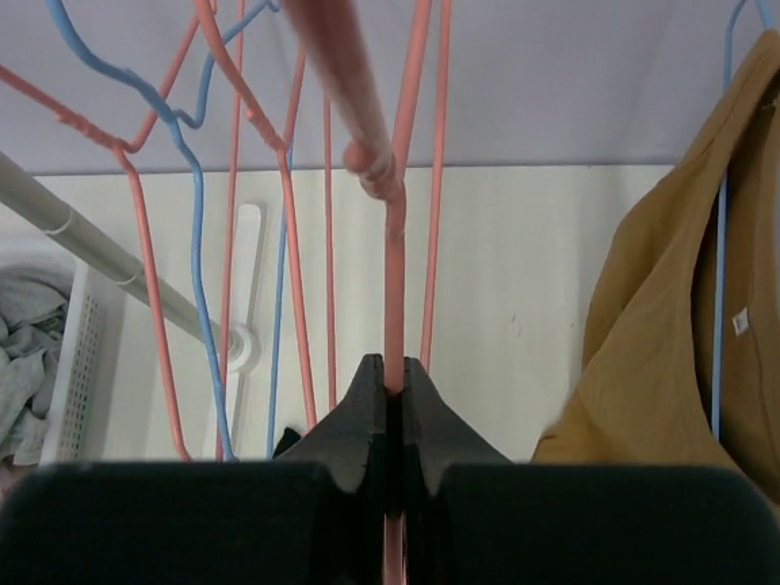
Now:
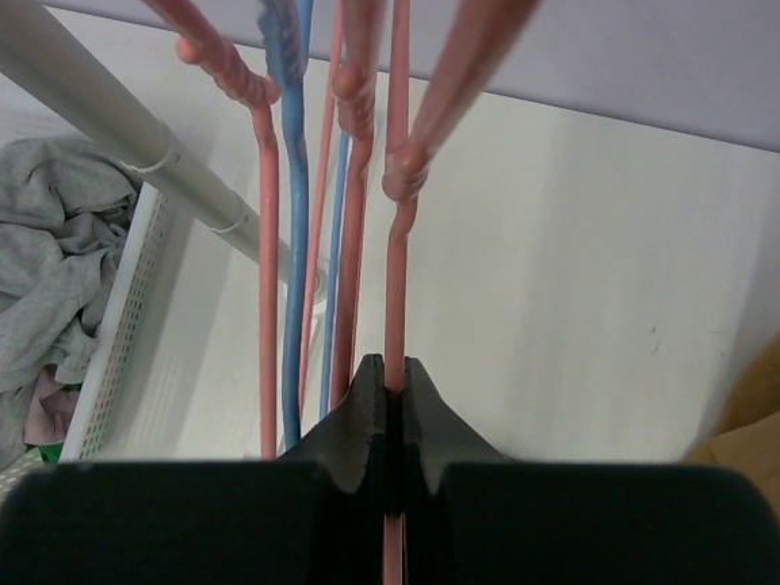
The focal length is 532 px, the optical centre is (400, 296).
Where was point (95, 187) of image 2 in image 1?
[32, 303]
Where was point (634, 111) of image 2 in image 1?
[458, 158]
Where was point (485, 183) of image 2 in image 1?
[357, 237]
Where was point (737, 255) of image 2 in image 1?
[563, 246]
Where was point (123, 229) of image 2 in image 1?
[61, 333]
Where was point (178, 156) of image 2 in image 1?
[78, 221]
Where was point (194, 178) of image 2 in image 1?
[92, 243]
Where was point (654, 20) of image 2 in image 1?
[435, 91]
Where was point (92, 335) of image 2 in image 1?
[43, 417]
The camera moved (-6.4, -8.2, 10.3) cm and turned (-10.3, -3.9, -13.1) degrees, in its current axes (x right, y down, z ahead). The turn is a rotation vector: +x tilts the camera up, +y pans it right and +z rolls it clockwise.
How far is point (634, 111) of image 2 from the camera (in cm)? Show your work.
Match in image 1: (458, 158)
Lens distortion: small
Without the rotation = (458, 158) rotated by (10.3, 3.9, 13.1) degrees = (543, 71)
Parallax in x = 543 - 634 = -91 px
Pixels from centre = 543 - 400 = 143 px
Depth = (focal length × move right - pixels from centre × move ahead) / parallax = (532 × (-6.4) - 143 × 10.3) / (-91) = (-3404.8 - 1472.9) / (-91) = -4877.7 / (-91) = 53.6 cm
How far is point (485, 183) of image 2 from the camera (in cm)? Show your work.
Match in image 1: (357, 237)
Lens distortion: small
Without the rotation = (357, 237) rotated by (10.3, 3.9, 13.1) degrees = (418, 134)
Parallax in x = 418 - 485 = -67 px
Pixels from centre = 418 - 400 = 18 px
Depth = (focal length × move right - pixels from centre × move ahead) / parallax = (532 × (-6.4) - 18 × 10.3) / (-67) = (-3404.8 - 185.4) / (-67) = -3590.2 / (-67) = 53.6 cm
